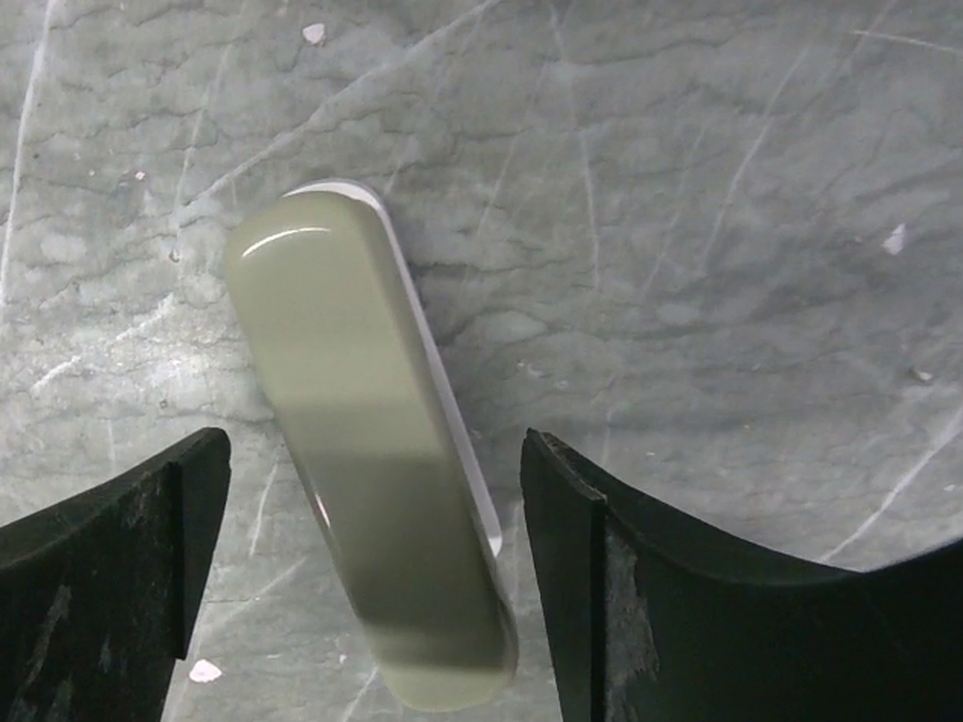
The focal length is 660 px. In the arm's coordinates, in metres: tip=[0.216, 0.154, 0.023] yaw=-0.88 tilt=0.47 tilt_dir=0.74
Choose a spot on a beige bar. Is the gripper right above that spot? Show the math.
Beige bar: pixel (374, 506)
Going straight down, the gripper lands at: (374, 446)
Gap right in the picture ≈ 0.002 m
Gap up in the picture ≈ 0.004 m
Picture right, in the arm's axes = (cos(yaw), sin(yaw)) = (cos(-0.88), sin(-0.88)) = (0.637, -0.771)
Picture up, in the arm's axes = (-sin(yaw), cos(yaw)) = (0.771, 0.637)
Move = gap right * picture right + gap up * picture up = 0.002 * (0.637, -0.771) + 0.004 * (0.771, 0.637) = (0.004, 0.001) m
Goal = tip + move = (0.216, 0.154) + (0.004, 0.001) = (0.220, 0.155) m
Length of the move = sqrt(0.004^2 + 0.001^2) = 0.004 m
Lined up (within 0.02 m)? 0.004 < 0.02, so yes
